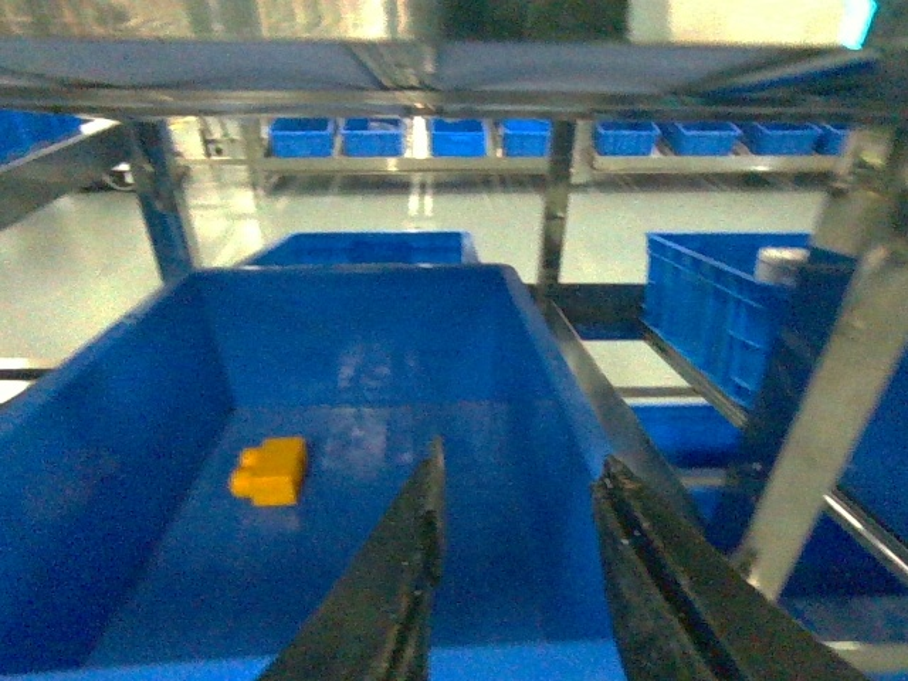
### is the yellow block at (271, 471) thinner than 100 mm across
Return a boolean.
true

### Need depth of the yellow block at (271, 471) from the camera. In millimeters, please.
It's roughly 512 mm from the lens.

